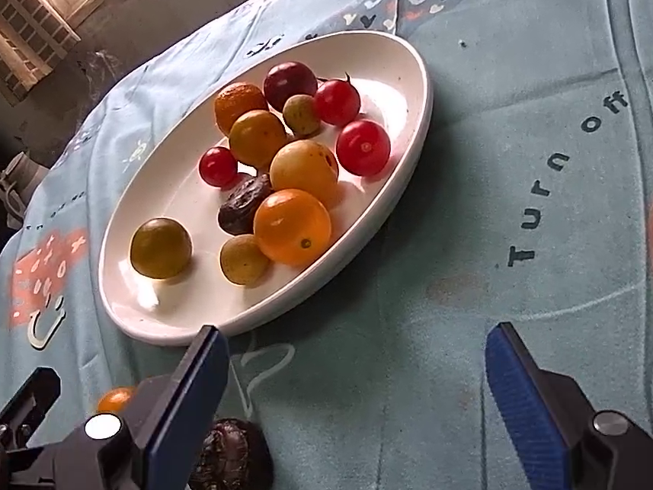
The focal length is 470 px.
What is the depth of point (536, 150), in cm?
20.4
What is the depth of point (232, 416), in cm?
20.4
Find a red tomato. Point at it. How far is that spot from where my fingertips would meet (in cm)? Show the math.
Where the fingertips would meet: pixel (364, 341), depth ≈ 12.9 cm
Red tomato: pixel (364, 146), depth ≈ 23.9 cm
Forward = object depth - fingertip depth = 23.9 - 12.9 = 11.0 cm
Right of the fingertips ≈ 0.1 cm
Down from the fingertips ≈ -7.0 cm
Straight-line distance = √(forward² + right² + down²) = √(11.0² + 0.1² + (-7.0)²) = 13.0 cm
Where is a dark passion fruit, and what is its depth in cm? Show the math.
Location: (237, 212)
Opposite edges: (229, 233), (258, 175)
Span in the image = √((258 - 229)² + (233 - 175)²) = 65 px
True span ≈ 3.8 cm
Depth = focal length × true span / span in the image = 470 × 3.8 / 65 = 27.5 cm
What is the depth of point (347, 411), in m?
0.179
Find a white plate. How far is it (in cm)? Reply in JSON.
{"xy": [152, 312], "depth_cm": 26.4}
